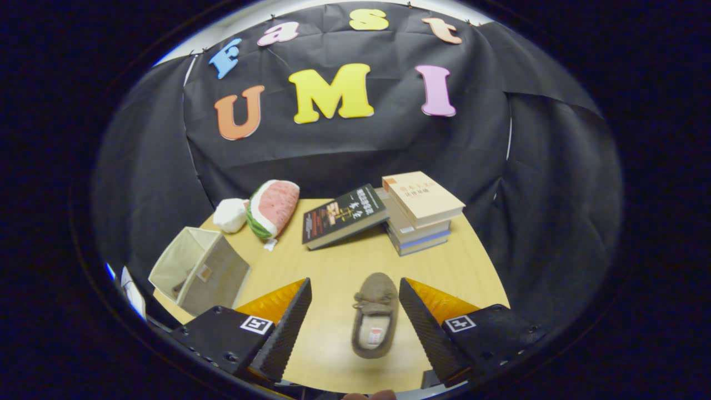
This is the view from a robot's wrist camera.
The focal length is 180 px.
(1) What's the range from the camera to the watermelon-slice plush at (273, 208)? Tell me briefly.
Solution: 55 cm, roughly.
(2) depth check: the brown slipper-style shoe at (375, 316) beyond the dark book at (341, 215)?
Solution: nope
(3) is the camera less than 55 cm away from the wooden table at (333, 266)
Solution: yep
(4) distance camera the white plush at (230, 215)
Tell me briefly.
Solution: Roughly 54 cm from the viewpoint.
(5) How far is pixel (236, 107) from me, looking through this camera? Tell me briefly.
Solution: About 62 cm from the camera.
